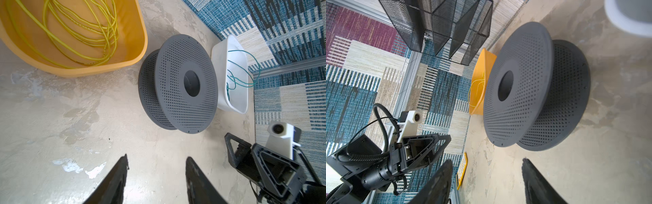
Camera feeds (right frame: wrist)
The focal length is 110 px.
tool-frame planar fingertip move to the grey perforated spool at column 529, row 92: 53mm right / 33mm up
end effector approach distance the grey perforated spool at column 529, row 92: 68mm
